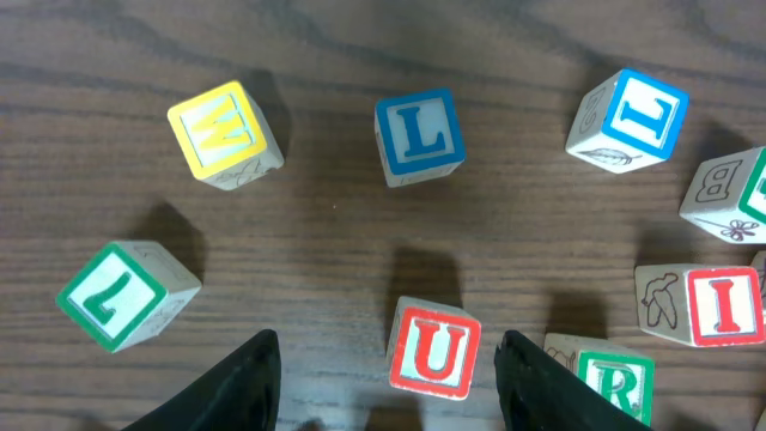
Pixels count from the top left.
1. What is the forward (approach-axis) distance from the jaw tips to the wooden cube at (419, 137)?
0.077 m
2. how much sideways and how much vertical for the gripper to target the wooden block at (628, 120)
0.098 m right; 0.039 m up
3. Tell me the distance between the camera and the wooden block at (628, 120).
0.154 m
4. Lateral shift needed to align the end effector with the wooden cube at (419, 137)?
0.014 m right
5. Please tell me how far I should go up or down in the gripper's frame to center on the wooden cube at (419, 137).
0.034 m up
